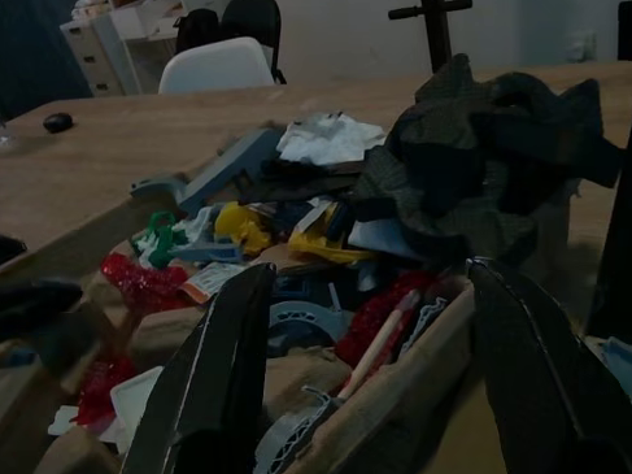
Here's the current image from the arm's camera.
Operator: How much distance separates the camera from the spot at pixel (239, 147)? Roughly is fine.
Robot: about 37 centimetres
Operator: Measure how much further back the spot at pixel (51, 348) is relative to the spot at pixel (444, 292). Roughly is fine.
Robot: about 8 centimetres
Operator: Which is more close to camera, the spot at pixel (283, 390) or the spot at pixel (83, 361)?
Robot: the spot at pixel (283, 390)
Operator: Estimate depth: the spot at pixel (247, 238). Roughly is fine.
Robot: about 31 centimetres
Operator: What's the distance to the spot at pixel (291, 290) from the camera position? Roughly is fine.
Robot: about 25 centimetres
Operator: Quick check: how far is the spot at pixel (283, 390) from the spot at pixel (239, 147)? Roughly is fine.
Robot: about 20 centimetres
